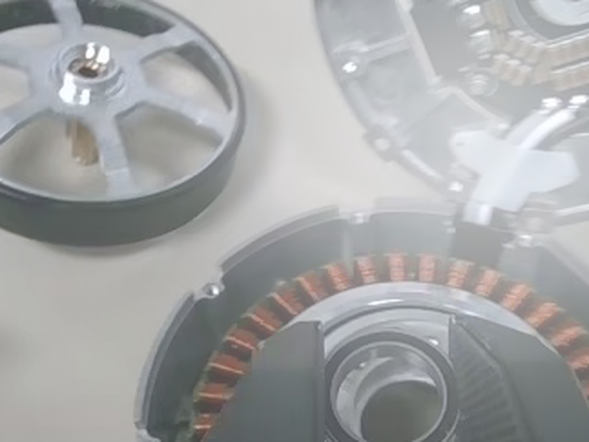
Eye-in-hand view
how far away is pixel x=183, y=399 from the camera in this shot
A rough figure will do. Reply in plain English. The depth is 5 inches.
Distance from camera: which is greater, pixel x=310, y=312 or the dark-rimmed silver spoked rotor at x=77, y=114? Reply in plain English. The dark-rimmed silver spoked rotor at x=77, y=114 is more distant.
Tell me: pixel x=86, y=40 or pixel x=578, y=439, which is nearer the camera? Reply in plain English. It's pixel x=578, y=439.
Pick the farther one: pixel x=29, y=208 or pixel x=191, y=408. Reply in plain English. I'd go with pixel x=29, y=208.
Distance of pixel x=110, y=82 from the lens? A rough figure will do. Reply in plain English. Looks like 7 inches.
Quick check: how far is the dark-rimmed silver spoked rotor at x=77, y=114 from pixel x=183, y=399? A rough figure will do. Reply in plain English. About 3 inches, straight-line.
